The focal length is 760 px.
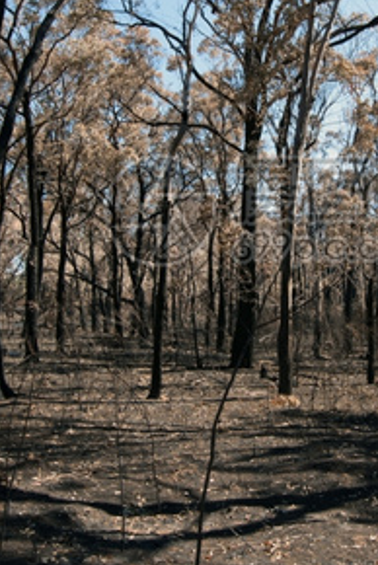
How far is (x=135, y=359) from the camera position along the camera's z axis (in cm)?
1954

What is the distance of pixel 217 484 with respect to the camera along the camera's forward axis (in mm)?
7259

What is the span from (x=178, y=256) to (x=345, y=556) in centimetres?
2368

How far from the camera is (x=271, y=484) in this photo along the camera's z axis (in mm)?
7311

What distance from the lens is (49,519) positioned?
589 centimetres

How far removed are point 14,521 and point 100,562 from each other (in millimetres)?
903

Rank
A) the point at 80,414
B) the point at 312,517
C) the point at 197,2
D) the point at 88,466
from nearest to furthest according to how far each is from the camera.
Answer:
the point at 312,517 < the point at 88,466 < the point at 80,414 < the point at 197,2

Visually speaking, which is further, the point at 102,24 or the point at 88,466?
the point at 102,24

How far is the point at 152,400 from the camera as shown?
1185 cm

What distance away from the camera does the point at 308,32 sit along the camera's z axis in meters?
12.2

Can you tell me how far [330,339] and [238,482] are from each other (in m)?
20.0

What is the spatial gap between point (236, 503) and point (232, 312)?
1826cm

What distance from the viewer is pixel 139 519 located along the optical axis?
6.08 m

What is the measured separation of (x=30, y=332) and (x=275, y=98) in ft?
23.1

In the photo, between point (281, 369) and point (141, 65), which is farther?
point (141, 65)

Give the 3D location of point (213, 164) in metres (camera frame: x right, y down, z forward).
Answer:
(0.87, -4.16, 26.53)

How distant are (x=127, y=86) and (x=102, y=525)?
1811cm

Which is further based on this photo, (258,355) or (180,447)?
(258,355)

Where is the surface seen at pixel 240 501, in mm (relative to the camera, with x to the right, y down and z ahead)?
(459, 1864, 6707)

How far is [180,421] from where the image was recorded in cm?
1017

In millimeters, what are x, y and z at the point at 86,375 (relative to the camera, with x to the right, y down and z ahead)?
(-1927, 1743, 15155)

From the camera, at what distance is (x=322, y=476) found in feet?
25.0

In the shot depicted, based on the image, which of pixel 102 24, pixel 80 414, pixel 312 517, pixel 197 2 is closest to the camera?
pixel 312 517
